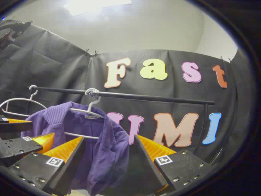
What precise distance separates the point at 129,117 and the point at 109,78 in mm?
455

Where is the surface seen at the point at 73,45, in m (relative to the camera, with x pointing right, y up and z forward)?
(-0.640, 0.746, 0.829)

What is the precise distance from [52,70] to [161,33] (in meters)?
1.24

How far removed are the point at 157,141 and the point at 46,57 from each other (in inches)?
46.32

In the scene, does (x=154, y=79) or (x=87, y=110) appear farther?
(x=154, y=79)

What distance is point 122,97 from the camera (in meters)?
0.32

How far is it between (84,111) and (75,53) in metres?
0.95

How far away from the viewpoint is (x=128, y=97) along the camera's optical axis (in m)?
0.32

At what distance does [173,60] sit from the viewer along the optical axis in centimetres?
79.2

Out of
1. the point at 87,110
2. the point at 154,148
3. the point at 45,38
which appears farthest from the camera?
the point at 45,38

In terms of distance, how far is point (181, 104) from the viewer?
0.64 m

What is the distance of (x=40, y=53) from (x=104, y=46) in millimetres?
868

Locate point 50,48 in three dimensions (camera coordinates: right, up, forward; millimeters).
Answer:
(-712, 540, 534)

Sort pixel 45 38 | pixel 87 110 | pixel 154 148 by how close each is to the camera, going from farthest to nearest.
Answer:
1. pixel 45 38
2. pixel 87 110
3. pixel 154 148

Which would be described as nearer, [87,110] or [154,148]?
[154,148]

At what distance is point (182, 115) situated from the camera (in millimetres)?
608

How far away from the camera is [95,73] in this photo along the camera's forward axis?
0.93m

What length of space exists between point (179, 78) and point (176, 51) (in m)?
0.39

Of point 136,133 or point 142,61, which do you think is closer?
point 136,133

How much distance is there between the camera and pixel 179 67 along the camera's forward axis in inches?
29.48

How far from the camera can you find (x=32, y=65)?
1.245ft

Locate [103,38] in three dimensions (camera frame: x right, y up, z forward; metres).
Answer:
(-0.304, 0.891, 0.982)

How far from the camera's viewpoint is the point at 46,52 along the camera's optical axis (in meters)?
0.50
